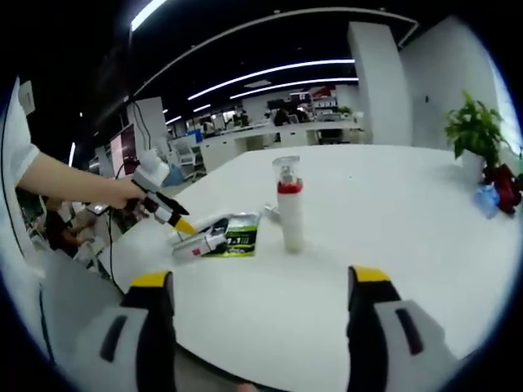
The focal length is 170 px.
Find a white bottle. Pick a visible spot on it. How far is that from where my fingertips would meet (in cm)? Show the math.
Where the fingertips would meet: pixel (274, 264), depth ~ 12.8 cm
White bottle: pixel (289, 184), depth ~ 25.0 cm
Forward = object depth - fingertip depth = 25.0 - 12.8 = 12.2 cm
Right of the fingertips ~ 3.2 cm
Down from the fingertips ~ -7.1 cm
Straight-line distance = sqrt(forward**2 + right**2 + down**2) = sqrt(12.2**2 + 3.2**2 + (-7.1)**2) = 14.5 cm
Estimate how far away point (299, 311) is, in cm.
18.7
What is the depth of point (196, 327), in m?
0.180
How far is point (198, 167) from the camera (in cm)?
350.3
